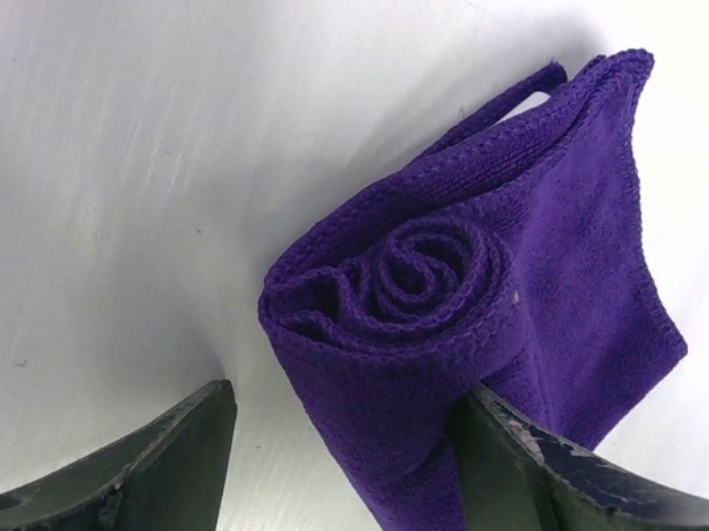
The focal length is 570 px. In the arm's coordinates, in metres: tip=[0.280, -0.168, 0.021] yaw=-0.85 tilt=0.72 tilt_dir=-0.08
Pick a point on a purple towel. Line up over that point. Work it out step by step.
Purple towel: pixel (465, 280)
Spot straight below the gripper: (336, 390)
Error right in the picture ≈ 0.027 m
Error up in the picture ≈ 0.029 m
Picture right, in the arm's axes = (cos(yaw), sin(yaw)) = (cos(-0.85), sin(-0.85)) = (0.660, -0.751)
Picture up, in the arm's axes = (-sin(yaw), cos(yaw)) = (0.751, 0.660)
Move = error right × picture right + error up × picture up = 0.027 × (0.660, -0.751) + 0.029 × (0.751, 0.660) = (0.040, -0.001) m
Goal = tip + move = (0.280, -0.168) + (0.040, -0.001) = (0.320, -0.169) m
Length of the move = √(0.040² + (-0.001)²) = 0.040 m
Already lined up (within 0.02 m)? 0.040 ≥ 0.02, so no
